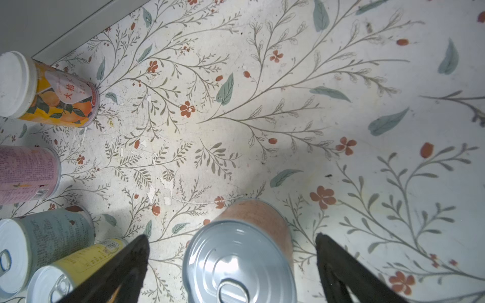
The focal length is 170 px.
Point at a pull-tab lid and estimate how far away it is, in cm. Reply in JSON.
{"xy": [236, 266], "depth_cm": 10.7}
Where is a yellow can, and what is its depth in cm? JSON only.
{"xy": [56, 279], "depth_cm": 15.6}
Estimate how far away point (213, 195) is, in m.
0.180
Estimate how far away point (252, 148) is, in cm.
17.2
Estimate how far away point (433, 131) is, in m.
0.131
